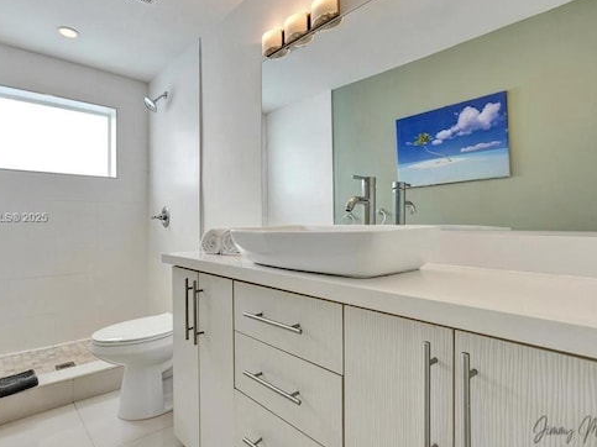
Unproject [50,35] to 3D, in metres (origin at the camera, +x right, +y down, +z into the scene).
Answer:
(-1.60, -1.22, 2.15)

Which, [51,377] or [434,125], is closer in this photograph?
[434,125]

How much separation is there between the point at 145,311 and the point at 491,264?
2703 millimetres

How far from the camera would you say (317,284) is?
846mm

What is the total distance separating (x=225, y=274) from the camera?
1.16m

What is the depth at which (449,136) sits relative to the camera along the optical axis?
116 centimetres

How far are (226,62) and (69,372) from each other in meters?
2.04

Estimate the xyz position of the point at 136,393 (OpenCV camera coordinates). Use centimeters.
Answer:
(-85, 89, 181)

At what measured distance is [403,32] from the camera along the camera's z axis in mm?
1292

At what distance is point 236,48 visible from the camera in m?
2.01

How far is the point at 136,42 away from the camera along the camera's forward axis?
2303 millimetres

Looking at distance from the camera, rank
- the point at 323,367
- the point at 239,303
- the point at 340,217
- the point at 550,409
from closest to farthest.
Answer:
the point at 550,409
the point at 323,367
the point at 239,303
the point at 340,217

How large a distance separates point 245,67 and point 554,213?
1623 mm

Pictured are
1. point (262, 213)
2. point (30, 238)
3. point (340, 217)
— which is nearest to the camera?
point (340, 217)

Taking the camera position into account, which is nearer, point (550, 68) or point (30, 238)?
point (550, 68)

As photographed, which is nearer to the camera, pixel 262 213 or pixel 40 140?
pixel 262 213

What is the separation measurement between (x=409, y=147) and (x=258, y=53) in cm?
107

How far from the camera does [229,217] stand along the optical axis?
207cm

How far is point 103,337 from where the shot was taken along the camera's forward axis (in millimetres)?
1712

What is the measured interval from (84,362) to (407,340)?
2.31 meters

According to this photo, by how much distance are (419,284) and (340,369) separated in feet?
0.88

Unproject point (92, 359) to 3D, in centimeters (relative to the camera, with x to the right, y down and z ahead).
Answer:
(-138, 91, 227)

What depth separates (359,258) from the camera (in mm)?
821
